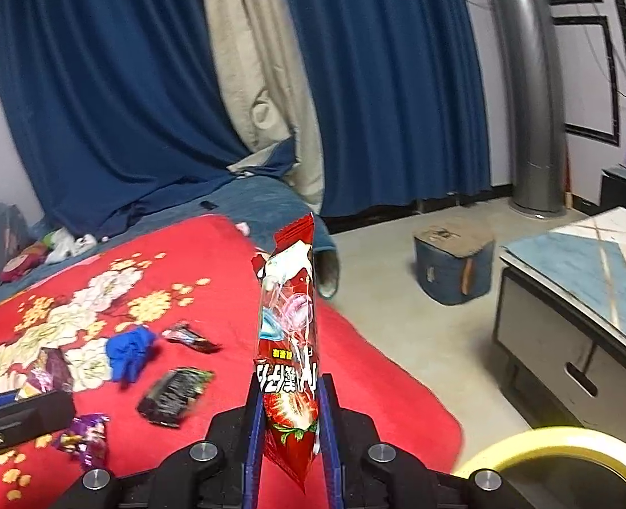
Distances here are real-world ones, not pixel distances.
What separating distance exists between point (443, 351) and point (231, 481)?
1.116 metres

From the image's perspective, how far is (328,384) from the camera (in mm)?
107

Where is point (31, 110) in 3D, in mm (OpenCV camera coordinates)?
(-1371, -783, 1216)

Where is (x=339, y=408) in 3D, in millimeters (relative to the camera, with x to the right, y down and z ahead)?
(8, 44, 94)

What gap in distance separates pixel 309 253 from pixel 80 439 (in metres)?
0.245

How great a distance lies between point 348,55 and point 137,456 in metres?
1.896

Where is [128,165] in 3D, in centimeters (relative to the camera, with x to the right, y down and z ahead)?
(-89.4, -46.2, 151.6)

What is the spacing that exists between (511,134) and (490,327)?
1.561 meters

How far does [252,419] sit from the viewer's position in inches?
3.37

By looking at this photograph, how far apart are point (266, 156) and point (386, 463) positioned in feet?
5.280

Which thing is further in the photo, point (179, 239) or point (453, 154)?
point (453, 154)

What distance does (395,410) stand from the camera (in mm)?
246

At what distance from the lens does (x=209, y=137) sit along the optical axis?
1.650 meters

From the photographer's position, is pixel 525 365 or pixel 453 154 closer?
pixel 525 365

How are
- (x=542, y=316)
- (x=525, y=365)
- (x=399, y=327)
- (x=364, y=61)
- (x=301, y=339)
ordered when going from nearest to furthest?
(x=301, y=339)
(x=542, y=316)
(x=525, y=365)
(x=399, y=327)
(x=364, y=61)

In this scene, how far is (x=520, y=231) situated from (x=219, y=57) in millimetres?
1797

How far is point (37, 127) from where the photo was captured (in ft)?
4.106

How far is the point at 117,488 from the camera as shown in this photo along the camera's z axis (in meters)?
0.056

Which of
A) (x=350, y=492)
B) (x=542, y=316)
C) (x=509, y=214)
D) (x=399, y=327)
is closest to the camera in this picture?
(x=350, y=492)

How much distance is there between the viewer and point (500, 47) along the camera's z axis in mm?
1779

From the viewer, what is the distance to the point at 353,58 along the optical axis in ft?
5.365

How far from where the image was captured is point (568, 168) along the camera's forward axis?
1856mm
